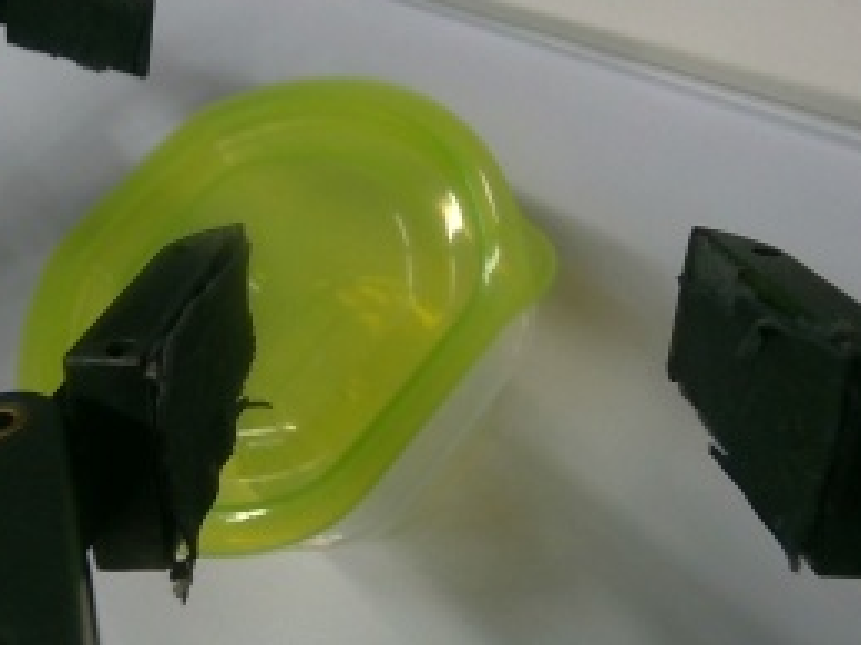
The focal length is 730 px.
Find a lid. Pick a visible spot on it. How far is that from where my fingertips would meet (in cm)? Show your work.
Where the fingertips would meet: at (448, 287), depth ≈ 11.2 cm
Lid: at (294, 287), depth ≈ 15.0 cm
Ahead = object depth − fingertip depth = 15.0 − 11.2 = 3.8 cm
Right of the fingertips ≈ -2.9 cm
Down from the fingertips ≈ 0.2 cm
Distance = √(ahead² + right² + down²) = √(3.8² + (-2.9)² + 0.2²) = 4.8 cm
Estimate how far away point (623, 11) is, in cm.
22.1
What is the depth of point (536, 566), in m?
0.155
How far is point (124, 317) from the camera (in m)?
0.075
